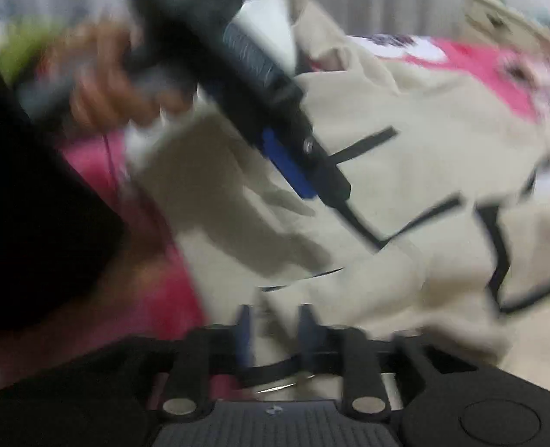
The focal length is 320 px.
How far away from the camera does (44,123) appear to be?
6.06 inches

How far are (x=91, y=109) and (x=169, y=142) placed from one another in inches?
4.93

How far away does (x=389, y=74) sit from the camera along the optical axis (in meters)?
0.44

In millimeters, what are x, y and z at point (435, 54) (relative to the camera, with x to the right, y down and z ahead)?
(309, -329, 515)

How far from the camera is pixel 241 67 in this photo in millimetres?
152

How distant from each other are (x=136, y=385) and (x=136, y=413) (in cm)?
1.2

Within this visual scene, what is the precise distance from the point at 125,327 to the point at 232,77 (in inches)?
7.31

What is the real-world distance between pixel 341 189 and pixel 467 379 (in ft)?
0.48

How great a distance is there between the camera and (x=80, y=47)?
0.521 ft

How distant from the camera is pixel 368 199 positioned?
0.931 feet

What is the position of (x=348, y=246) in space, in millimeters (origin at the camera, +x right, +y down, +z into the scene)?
(58, 18, 252)

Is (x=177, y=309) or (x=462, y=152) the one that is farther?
(x=462, y=152)

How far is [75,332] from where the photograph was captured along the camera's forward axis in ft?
0.69

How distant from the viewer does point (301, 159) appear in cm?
18.5

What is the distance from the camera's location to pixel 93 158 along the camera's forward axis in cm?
33.2

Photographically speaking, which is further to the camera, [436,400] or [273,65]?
[273,65]

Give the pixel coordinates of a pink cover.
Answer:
(489, 67)

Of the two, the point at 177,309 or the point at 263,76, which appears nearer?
the point at 263,76

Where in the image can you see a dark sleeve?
(8, 197)
